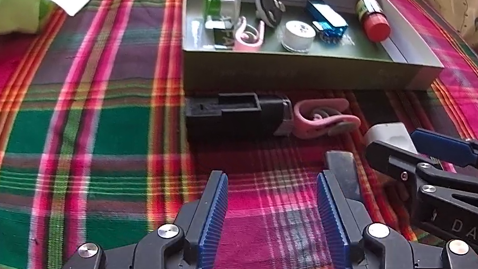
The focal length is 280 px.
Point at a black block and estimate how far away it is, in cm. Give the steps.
Location: (235, 114)
Opposite edges: (185, 118), (292, 114)
Apparent size = √((292 - 185)² + (118 - 114)²) = 107 px
Physical size ≈ 6.5 cm
Depth = focal length × physical size / apparent size = 280 × 6.5 / 107 = 17.0 cm
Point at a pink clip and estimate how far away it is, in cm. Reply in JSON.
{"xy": [325, 118], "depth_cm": 17.9}
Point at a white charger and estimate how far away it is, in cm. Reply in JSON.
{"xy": [390, 136], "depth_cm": 17.6}
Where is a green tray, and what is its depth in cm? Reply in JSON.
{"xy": [307, 73], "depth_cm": 20.1}
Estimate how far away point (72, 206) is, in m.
0.118
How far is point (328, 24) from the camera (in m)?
0.272
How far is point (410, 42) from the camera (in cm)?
27.8
